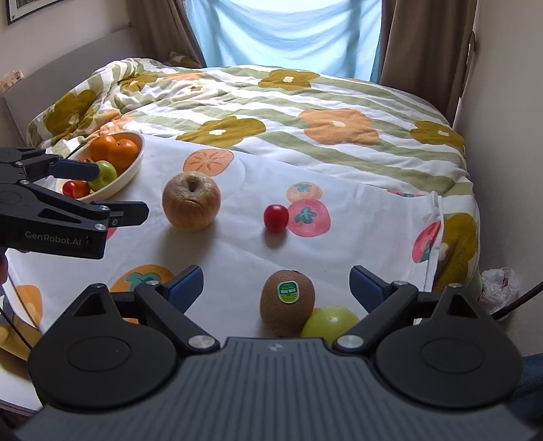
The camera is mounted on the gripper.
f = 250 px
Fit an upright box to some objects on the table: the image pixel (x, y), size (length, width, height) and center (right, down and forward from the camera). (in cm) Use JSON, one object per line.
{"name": "apple", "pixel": [191, 200], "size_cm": [6.2, 5.7, 6.1], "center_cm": [-9.0, -1.2, 28.9]}

